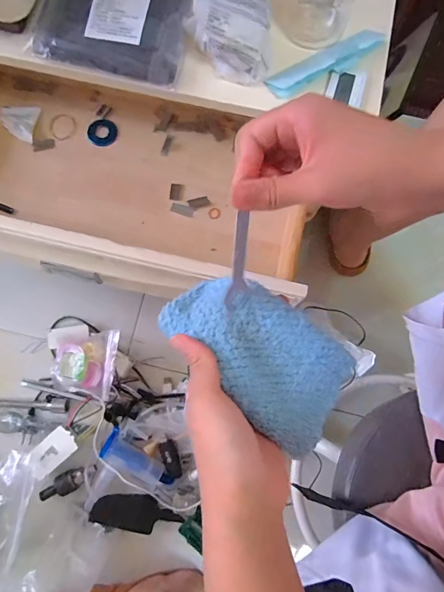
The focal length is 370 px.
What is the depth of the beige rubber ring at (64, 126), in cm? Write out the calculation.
Endpoints: (49, 127), (77, 127)
Real span: about 4.3 cm
Span in pixels = 77 - 49 = 28 px
Distance from the camera = focal length * real span / span in pixels = 370 * 4.3 / 28 = 56.8 cm
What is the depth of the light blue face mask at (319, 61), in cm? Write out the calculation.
Endpoints: (270, 91), (384, 34)
Real span: about 14.2 cm
Span in pixels = sqrt((384 - 270)^2 + (91 - 34)^2) = 127 px
Distance from the camera = focal length * real span / span in pixels = 370 * 14.2 / 127 = 41.4 cm
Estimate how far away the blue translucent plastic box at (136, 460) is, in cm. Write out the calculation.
Endpoints: (109, 434), (171, 484)
Real span: about 12.6 cm
Span in pixels = sqrt((171 - 109)^2 + (484 - 434)^2) = 80 px
Distance from the camera = focal length * real span / span in pixels = 370 * 12.6 / 80 = 58.3 cm
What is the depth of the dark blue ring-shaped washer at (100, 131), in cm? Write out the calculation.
Endpoints: (86, 132), (118, 132)
Real span: about 4.8 cm
Span in pixels = 118 - 86 = 32 px
Distance from the camera = focal length * real span / span in pixels = 370 * 4.8 / 32 = 55.5 cm
